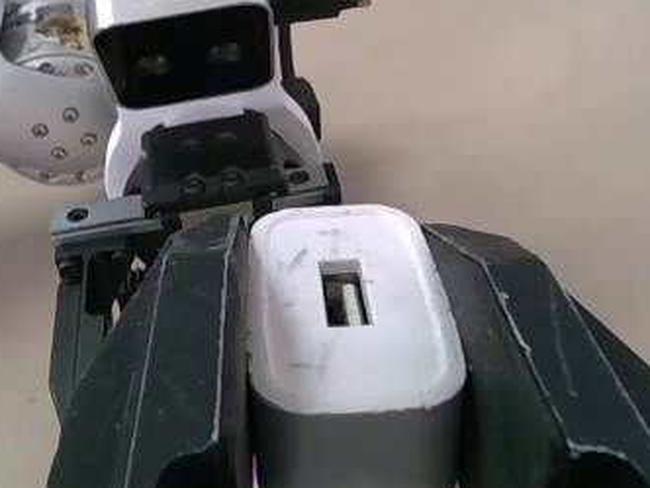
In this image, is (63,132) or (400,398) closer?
(400,398)

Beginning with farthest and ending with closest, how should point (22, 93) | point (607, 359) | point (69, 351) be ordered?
point (22, 93) → point (69, 351) → point (607, 359)

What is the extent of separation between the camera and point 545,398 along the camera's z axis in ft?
0.215

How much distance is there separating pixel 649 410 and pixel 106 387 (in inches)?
1.77

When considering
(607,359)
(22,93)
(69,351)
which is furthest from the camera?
(22,93)

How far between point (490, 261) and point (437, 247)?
0.015m

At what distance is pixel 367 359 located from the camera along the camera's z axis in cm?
8.0

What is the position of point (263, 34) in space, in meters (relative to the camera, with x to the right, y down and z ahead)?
(-0.016, -0.053, 0.191)

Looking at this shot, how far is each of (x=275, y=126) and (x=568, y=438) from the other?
0.561 ft

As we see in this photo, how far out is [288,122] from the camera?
224 millimetres

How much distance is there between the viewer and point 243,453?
0.067 metres

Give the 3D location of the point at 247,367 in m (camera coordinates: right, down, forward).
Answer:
(-0.008, 0.012, 0.080)

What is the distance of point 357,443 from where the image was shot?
7.8 cm

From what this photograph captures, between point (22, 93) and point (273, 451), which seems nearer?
point (273, 451)

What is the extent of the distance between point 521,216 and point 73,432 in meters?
0.240

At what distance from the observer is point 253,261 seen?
93mm

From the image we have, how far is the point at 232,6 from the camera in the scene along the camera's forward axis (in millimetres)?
178

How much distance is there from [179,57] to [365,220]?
4.21 inches

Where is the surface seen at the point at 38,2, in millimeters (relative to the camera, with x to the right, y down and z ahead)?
(-100, -84, 256)

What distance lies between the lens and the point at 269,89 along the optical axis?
0.711 feet

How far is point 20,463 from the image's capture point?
0.214 metres

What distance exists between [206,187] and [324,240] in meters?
0.109

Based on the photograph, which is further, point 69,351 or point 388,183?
point 388,183
